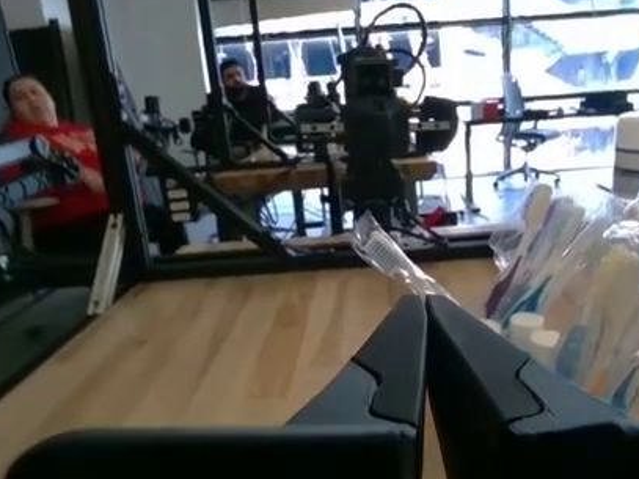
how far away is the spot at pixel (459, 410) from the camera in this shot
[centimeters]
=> 7.7 centimeters
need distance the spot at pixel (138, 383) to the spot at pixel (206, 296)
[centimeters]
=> 21.5 centimeters
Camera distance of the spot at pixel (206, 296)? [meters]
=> 0.721 meters
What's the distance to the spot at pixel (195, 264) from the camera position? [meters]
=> 0.800 meters
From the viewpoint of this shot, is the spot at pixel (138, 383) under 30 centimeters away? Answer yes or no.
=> No
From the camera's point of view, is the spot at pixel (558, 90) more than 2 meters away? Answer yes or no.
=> Yes
